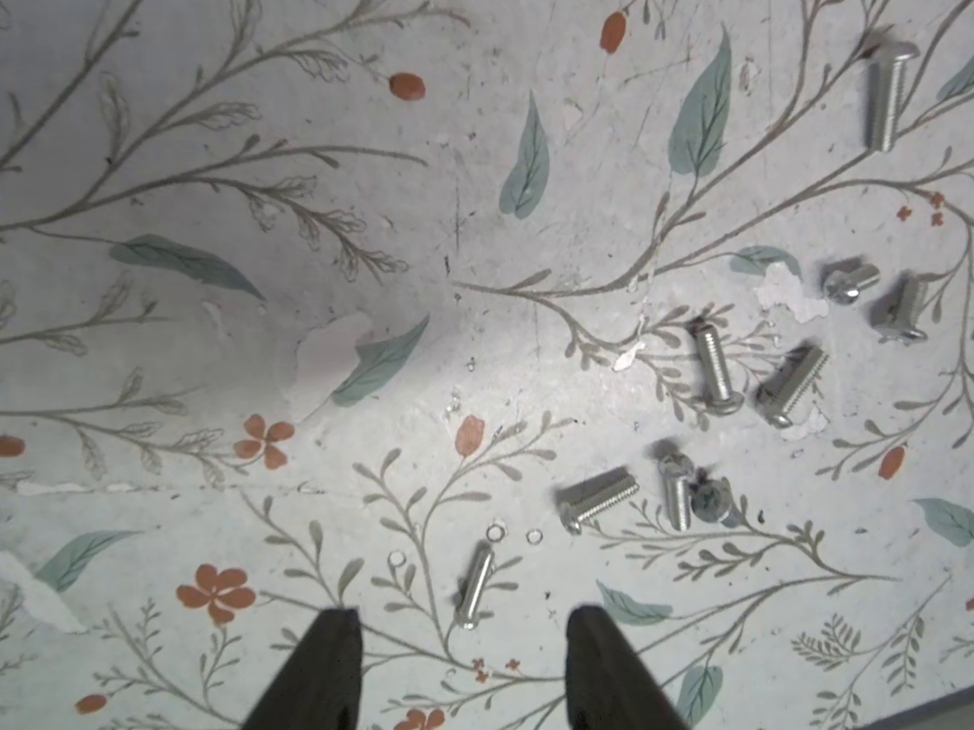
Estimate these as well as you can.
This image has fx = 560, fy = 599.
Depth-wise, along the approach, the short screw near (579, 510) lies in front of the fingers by 0.057 m.
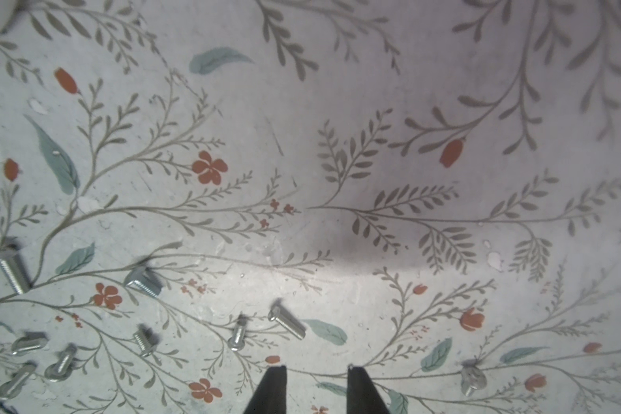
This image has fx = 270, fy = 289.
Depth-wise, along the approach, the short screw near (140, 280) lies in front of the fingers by 0.041 m.
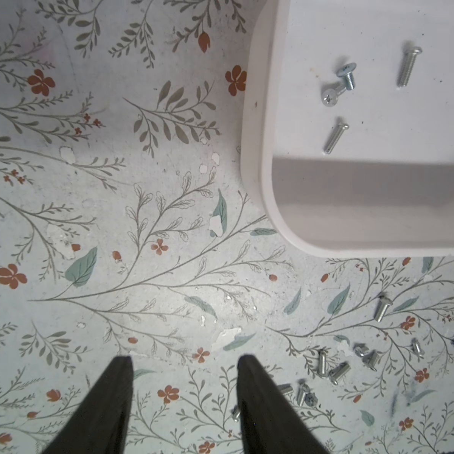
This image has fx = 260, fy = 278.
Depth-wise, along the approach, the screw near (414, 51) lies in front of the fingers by 0.149 m.
